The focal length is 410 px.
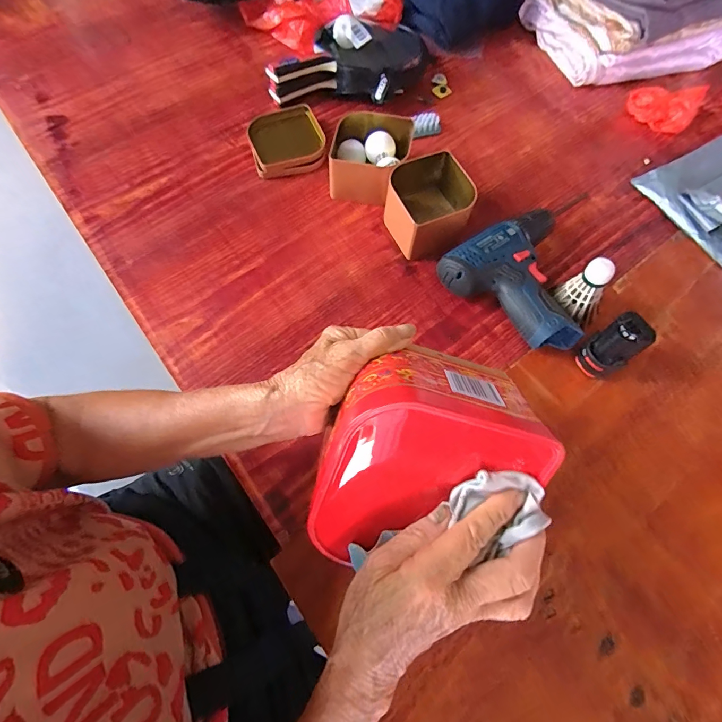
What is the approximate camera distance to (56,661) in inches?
8.22

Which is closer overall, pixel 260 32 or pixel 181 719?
pixel 181 719

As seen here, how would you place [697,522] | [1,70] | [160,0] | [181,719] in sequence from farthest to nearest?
[160,0] > [1,70] > [697,522] > [181,719]

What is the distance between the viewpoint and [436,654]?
1.104 feet

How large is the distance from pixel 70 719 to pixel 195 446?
15.5 centimetres

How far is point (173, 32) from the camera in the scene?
0.680 meters

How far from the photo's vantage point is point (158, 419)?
0.299 metres

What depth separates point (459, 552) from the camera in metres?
0.237

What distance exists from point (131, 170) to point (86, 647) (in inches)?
21.95

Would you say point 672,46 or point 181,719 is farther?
point 672,46

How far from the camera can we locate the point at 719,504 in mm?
395

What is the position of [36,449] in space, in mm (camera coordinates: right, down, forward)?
(-212, 58, 267)

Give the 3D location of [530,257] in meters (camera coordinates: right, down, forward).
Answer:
(0.197, -0.120, 0.476)

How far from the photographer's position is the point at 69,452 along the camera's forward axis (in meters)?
0.299

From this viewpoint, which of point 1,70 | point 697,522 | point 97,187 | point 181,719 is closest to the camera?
point 181,719

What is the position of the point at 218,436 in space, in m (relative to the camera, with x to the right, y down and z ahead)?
(-0.105, 0.056, 0.302)

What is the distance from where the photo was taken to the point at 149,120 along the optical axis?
0.597 m

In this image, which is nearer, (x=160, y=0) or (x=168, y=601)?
(x=168, y=601)

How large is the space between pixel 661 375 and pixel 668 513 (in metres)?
0.150

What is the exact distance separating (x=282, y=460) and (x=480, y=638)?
0.233 metres

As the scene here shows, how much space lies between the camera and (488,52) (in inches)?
27.66

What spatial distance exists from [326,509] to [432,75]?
2.242 feet

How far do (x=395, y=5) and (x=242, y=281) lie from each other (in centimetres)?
58.3
